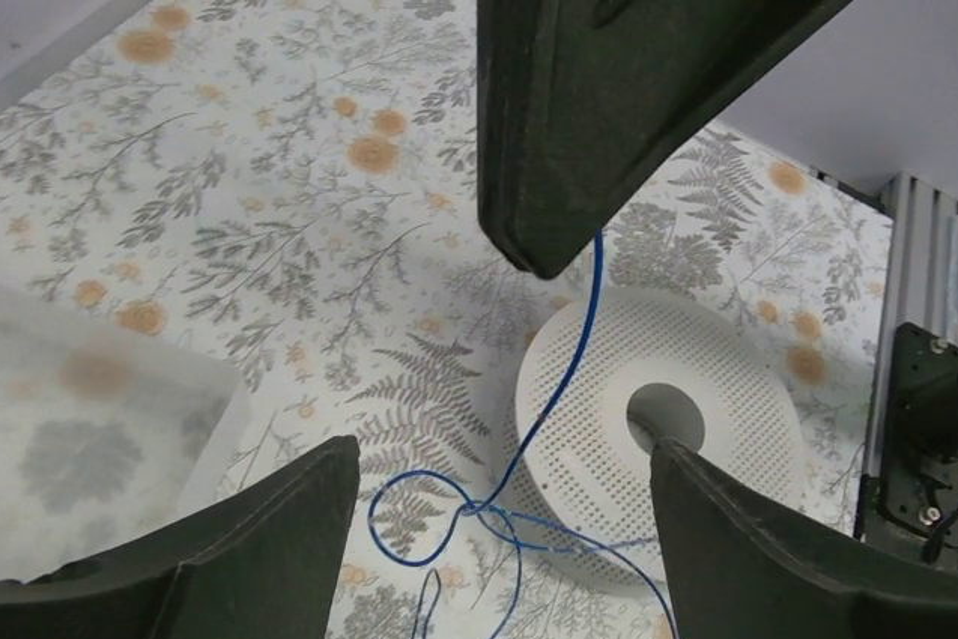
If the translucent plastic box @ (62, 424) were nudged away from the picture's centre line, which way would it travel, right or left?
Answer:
left
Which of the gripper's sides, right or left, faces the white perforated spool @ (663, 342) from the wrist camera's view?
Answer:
right
